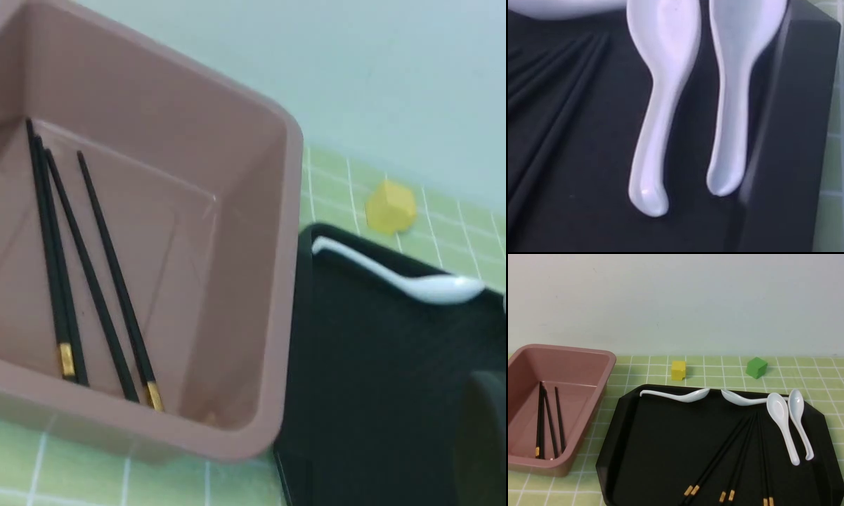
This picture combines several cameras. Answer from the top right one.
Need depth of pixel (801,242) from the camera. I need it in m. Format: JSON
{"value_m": 0.298}
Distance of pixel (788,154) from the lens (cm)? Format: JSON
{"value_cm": 33.9}
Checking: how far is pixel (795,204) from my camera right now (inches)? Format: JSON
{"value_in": 12.4}
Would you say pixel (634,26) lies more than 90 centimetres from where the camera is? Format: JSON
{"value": false}
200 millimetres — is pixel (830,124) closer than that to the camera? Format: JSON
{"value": false}
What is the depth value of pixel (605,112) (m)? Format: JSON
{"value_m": 0.412}
